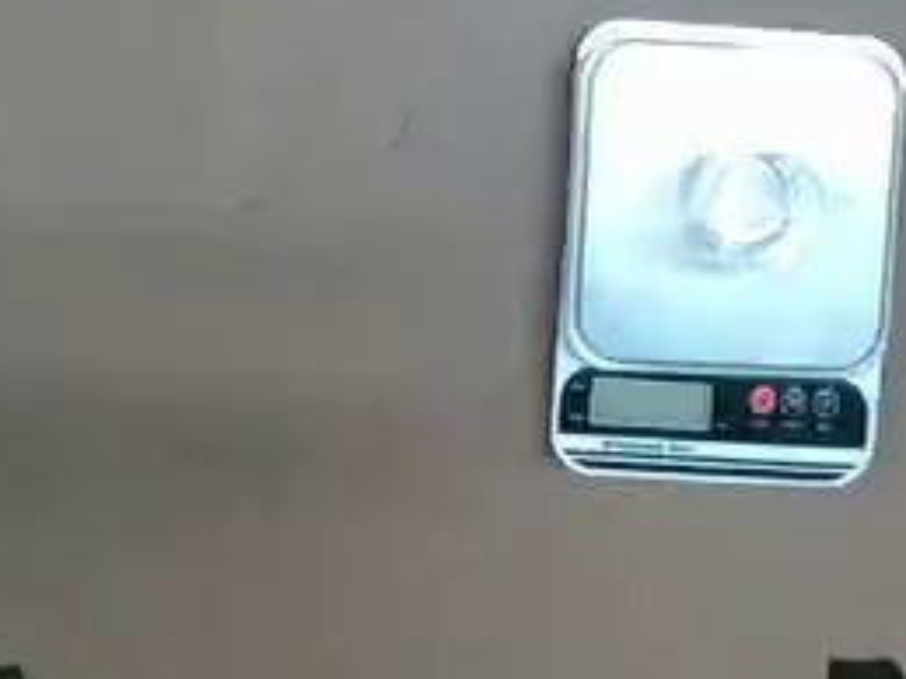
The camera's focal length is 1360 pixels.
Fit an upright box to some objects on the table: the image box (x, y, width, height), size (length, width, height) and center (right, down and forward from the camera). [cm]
silver digital scale: [549, 21, 357, 465]; [20.0, 14.6, 3.3]; [12.1, -3.5, 59.7] cm

